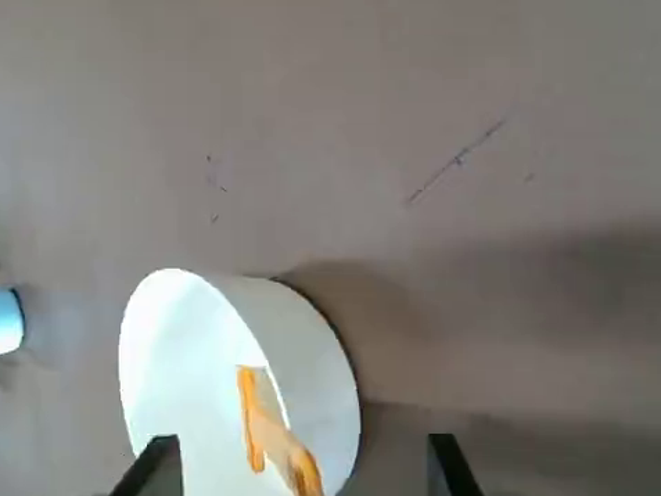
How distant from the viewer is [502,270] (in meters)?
0.159

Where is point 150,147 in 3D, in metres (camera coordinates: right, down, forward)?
(-0.098, -0.055, 0.293)

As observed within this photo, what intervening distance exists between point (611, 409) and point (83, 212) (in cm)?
33.4

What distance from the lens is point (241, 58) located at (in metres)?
0.231

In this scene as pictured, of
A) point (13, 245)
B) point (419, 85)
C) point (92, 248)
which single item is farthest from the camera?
point (13, 245)

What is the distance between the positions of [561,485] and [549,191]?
0.085m

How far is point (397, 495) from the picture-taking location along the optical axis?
0.647 ft

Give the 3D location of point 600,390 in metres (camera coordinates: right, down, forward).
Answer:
(0.073, 0.039, 0.143)

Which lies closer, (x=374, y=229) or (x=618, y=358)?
(x=618, y=358)

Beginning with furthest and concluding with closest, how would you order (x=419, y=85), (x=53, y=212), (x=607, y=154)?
(x=53, y=212) > (x=419, y=85) > (x=607, y=154)

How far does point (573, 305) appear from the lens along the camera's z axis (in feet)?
0.479

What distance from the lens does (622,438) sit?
14.0 centimetres

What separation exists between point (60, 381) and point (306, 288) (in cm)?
31.6

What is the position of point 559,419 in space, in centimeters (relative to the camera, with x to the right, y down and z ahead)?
(6.6, 4.9, 15.2)

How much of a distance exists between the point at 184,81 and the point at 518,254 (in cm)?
18.5

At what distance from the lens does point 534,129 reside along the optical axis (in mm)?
148

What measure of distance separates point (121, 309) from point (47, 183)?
0.431 feet

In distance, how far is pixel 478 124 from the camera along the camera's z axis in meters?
0.160

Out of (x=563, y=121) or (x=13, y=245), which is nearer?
(x=563, y=121)

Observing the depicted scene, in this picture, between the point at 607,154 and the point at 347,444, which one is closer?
the point at 607,154

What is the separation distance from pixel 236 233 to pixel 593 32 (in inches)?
6.47

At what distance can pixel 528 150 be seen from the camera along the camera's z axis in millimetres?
150

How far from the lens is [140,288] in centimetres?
21.7
